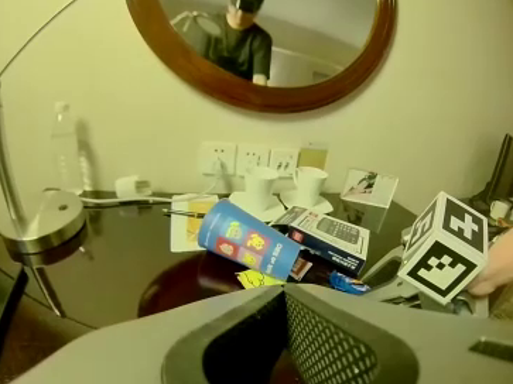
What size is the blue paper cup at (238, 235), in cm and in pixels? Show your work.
Real size ≈ 15.4 cm
Opposite edges: (203, 218), (293, 262)
Apparent size = √((293 − 203)² + (262 − 218)²) = 100 px
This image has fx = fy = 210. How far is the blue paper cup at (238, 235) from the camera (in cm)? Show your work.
Depth = focal length × real size ÷ apparent size = 210 × 15.4 ÷ 100 = 32.3 cm
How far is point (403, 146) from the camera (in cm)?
80.0
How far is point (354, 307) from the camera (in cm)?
7.3
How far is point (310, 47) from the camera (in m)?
0.536
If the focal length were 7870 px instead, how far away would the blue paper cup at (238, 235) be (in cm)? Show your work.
Depth = focal length × real size ÷ apparent size = 7870 × 15.4 ÷ 100 = 1212.0 cm
